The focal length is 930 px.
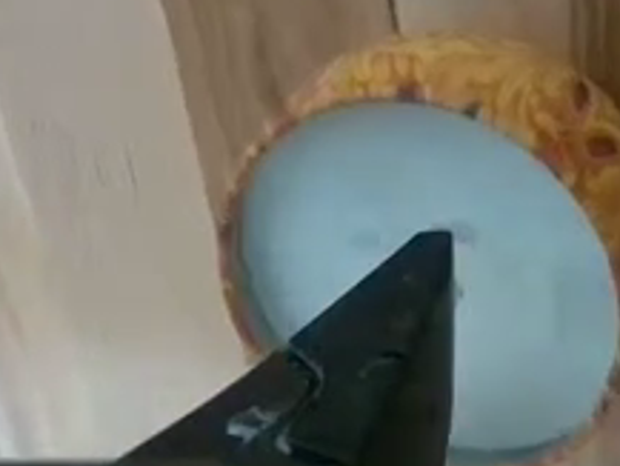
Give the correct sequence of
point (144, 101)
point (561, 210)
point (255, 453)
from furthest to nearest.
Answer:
point (144, 101) > point (561, 210) > point (255, 453)

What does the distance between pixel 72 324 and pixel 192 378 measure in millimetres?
30

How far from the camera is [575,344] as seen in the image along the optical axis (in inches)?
4.43

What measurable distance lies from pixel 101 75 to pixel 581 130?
104mm

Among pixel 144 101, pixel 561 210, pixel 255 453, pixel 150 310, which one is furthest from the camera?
pixel 150 310

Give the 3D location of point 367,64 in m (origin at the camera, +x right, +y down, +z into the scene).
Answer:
(0.007, -0.021, 0.114)

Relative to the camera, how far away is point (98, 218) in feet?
0.644

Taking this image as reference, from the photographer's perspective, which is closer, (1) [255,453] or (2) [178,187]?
(1) [255,453]

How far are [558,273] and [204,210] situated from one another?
0.293 feet

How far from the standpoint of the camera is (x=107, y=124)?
0.185 metres

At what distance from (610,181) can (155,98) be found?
0.098 m

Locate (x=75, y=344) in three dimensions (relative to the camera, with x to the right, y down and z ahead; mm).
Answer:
(-49, 23, 216)

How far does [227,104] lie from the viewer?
16.9cm

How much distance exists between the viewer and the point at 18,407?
235 mm

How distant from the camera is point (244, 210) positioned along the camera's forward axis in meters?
0.122

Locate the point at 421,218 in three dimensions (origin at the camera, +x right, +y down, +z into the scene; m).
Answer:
(0.014, -0.002, 0.113)

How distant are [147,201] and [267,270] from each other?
69 mm

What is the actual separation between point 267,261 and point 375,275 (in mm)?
33

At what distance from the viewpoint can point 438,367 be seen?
0.300 feet

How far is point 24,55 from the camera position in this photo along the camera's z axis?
0.613 ft

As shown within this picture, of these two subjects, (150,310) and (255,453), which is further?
(150,310)

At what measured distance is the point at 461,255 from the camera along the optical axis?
0.113 meters
